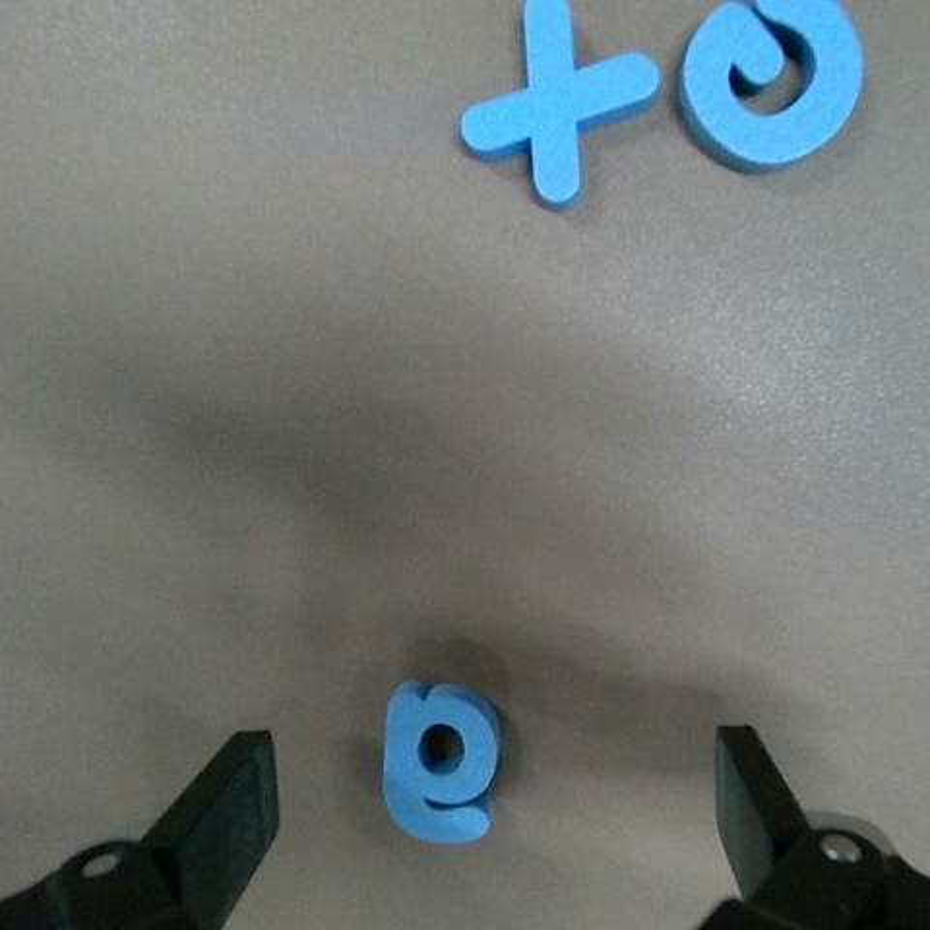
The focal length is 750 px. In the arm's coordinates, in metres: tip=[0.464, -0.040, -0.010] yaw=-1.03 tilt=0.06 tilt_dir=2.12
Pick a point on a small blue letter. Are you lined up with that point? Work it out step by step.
Small blue letter: at (438, 762)
Where the gripper would land: (497, 740)
Offset right in the picture: about -0.012 m
Offset up in the picture: about -0.003 m
Picture right, in the arm's axes = (cos(yaw), sin(yaw)) = (cos(-1.03), sin(-1.03)) = (0.515, -0.857)
Picture up, in the arm's axes = (-sin(yaw), cos(yaw)) = (0.857, 0.515)
Move = offset right * picture right + offset up * picture up = -0.012 * (0.515, -0.857) + (-0.003) * (0.857, 0.515) = (-0.009, 0.009) m
Target = tip + move = (0.464, -0.040) + (-0.009, 0.009) = (0.455, -0.031) m
Distance to move = sqrt((-0.009)^2 + 0.009^2) = 0.013 m
Lined up (within 0.02 m)? 0.013 < 0.02, so yes
